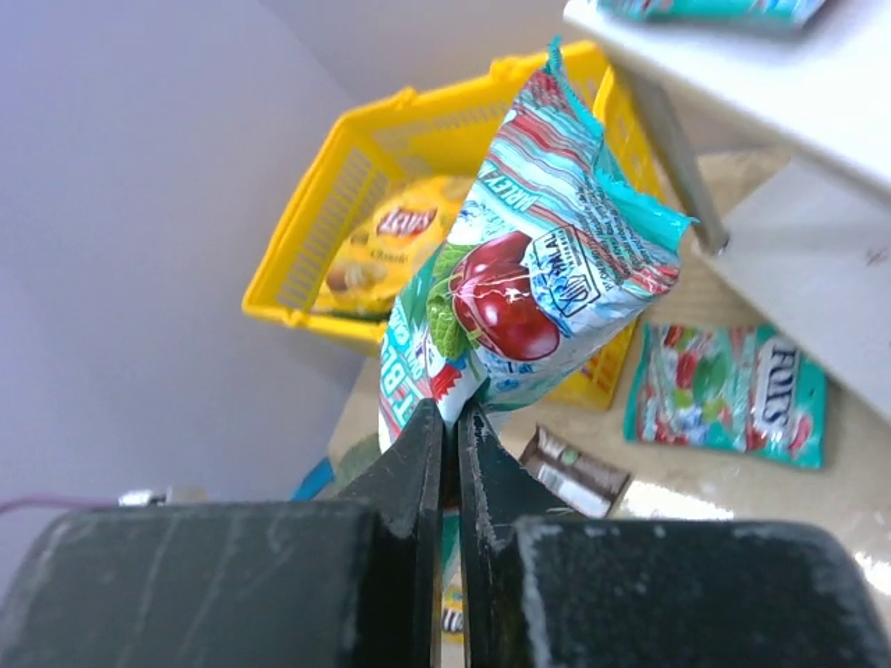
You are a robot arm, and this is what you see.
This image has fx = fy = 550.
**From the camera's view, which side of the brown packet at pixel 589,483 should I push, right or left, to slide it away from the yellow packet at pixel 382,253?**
Left.

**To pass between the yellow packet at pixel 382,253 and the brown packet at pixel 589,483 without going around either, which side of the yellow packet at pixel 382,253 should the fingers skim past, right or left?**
Right.

